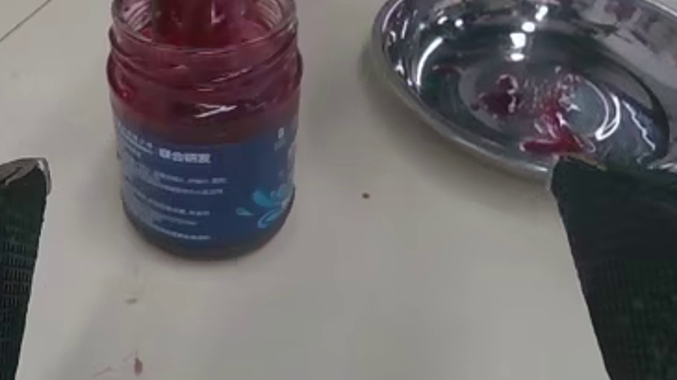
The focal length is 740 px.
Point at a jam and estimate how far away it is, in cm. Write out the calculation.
Location: (201, 93)
Opposite edges: (111, 103), (296, 115)
Span in the image = √((296 - 111)² + (115 - 103)²) = 185 px
Real span ≈ 5.2 cm
Depth = focal length × real span / span in the image = 740 × 5.2 / 185 = 20.8 cm
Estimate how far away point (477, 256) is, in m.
0.24
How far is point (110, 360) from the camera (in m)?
0.21
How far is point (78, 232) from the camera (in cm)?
24.4
